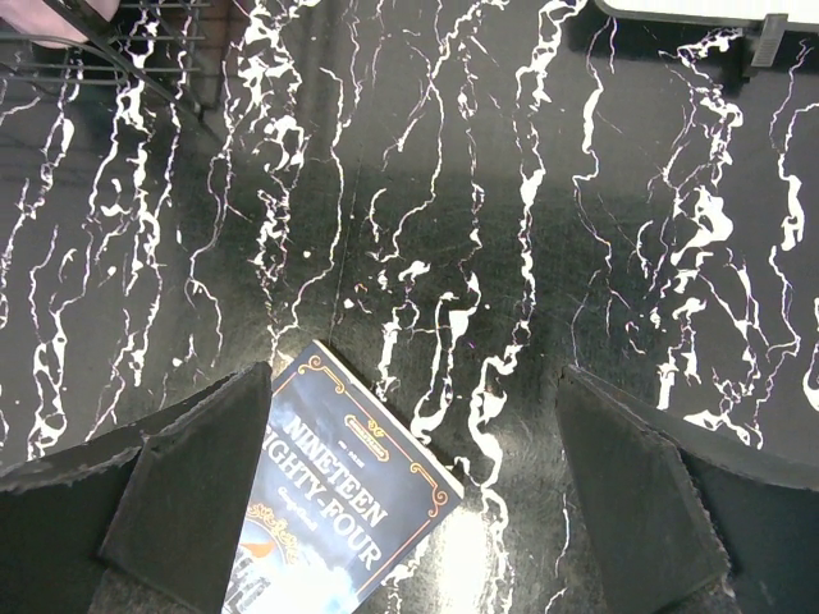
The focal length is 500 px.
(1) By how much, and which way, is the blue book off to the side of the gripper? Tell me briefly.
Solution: 0.041 meters to the left, roughly.
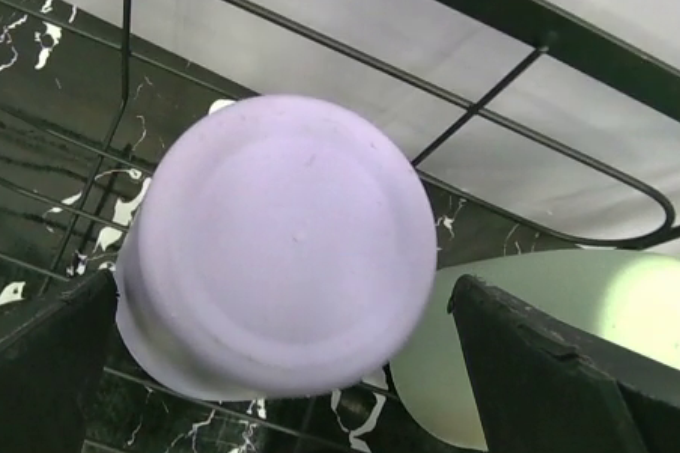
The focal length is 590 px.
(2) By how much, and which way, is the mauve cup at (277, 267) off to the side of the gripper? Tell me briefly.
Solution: 0.001 meters to the left, roughly.
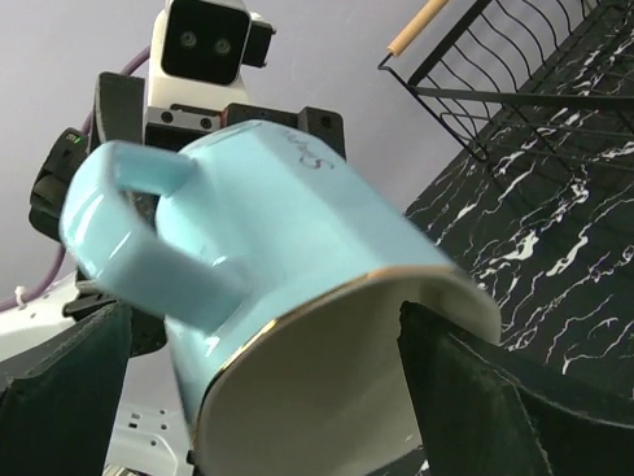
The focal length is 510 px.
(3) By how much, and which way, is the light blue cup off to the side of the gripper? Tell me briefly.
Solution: 0.005 meters to the right, roughly.
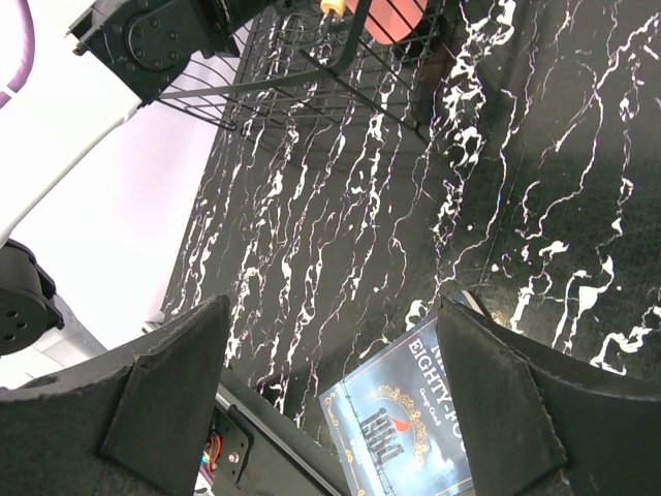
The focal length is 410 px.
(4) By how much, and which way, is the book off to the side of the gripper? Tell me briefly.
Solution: 0.058 meters to the right, roughly.
